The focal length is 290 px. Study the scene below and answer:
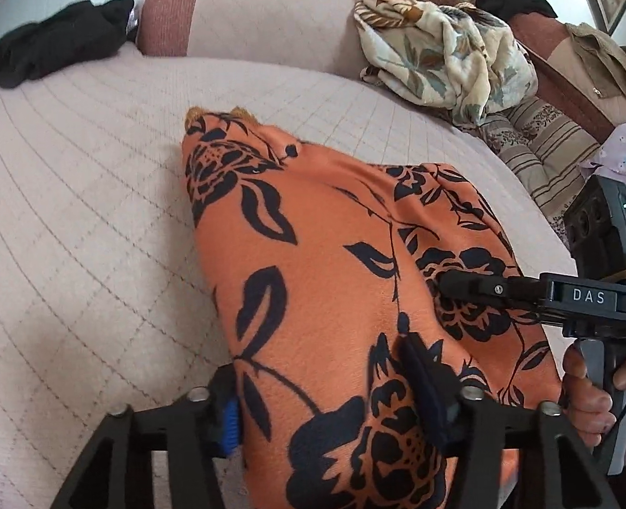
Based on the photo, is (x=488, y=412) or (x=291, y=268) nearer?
(x=488, y=412)

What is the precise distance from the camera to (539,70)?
522mm

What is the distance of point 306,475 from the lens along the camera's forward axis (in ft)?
0.219

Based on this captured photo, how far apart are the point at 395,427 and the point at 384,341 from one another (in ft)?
0.106

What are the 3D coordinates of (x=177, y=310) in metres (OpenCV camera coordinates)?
(-0.073, 0.029, 0.139)

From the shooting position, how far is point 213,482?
0.155 ft

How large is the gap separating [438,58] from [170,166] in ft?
1.784

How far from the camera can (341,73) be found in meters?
0.523

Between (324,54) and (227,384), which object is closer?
(227,384)

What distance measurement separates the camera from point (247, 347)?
8.7 centimetres

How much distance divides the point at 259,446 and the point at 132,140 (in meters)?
0.251

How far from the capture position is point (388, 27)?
1.438 ft

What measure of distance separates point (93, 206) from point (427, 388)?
0.216m

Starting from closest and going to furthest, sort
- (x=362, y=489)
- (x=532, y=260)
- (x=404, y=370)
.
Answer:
(x=362, y=489), (x=404, y=370), (x=532, y=260)

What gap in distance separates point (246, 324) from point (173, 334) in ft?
0.222

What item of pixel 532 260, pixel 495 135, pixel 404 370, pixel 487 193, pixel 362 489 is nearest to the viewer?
pixel 362 489

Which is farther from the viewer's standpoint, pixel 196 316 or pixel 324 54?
pixel 324 54

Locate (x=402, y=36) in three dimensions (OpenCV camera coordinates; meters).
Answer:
(0.172, -0.447, 0.438)

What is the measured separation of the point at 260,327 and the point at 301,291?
18mm

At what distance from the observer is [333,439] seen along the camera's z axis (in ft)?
0.237

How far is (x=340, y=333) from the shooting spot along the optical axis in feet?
0.298

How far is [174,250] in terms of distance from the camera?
15.9 centimetres

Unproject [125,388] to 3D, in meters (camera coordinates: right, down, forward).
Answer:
(-0.092, 0.062, 0.105)
